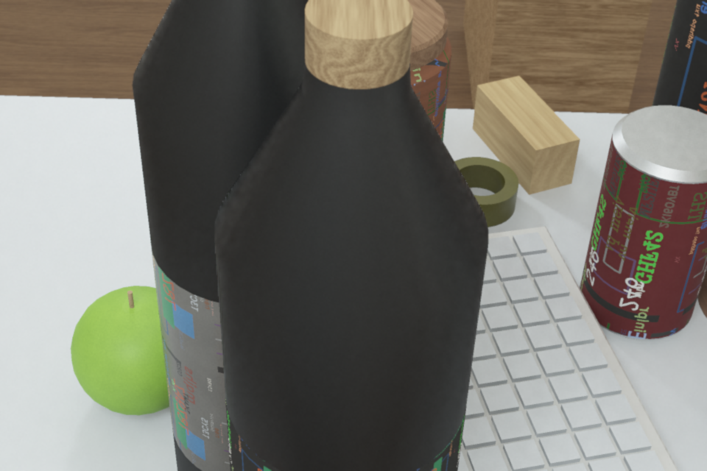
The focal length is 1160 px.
<question>From where this photo was taken, how far away is the block @ (525, 135)?</question>
<answer>Approximately 74.8 cm.</answer>
<question>Where along the depth axis is the can @ (649, 225), counting from the camera?</question>
<answer>It's about 60.4 cm away.</answer>
<question>Need depth of the surface at (195, 218) from the camera.</question>
<answer>Roughly 43.0 cm from the viewpoint.</answer>
<question>The surface at (320, 25) is how far from the camera?</question>
<answer>Depth: 31.4 cm.</answer>
<question>How far away from the viewer does the surface at (533, 257) sit?</question>
<answer>Depth: 68.7 cm.</answer>
<question>I need to know if the surface at (675, 346) is closer than 100 cm to the camera.</question>
<answer>yes</answer>
<question>i need the depth for the surface at (126, 294)</question>
<answer>Roughly 59.1 cm from the viewpoint.</answer>
